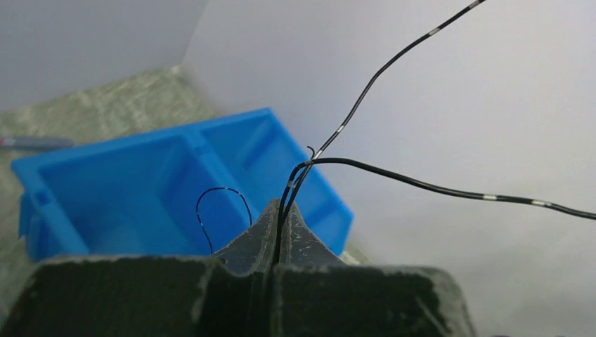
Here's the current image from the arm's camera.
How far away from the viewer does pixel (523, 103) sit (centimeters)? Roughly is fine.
The camera is 40 centimeters from pixel (523, 103).

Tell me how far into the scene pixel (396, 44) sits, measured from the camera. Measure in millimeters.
I'd estimate 420 millimeters.

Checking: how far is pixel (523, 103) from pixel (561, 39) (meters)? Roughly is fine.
Approximately 0.08 meters.

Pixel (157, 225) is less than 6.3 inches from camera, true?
no

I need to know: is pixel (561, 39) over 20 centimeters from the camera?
yes

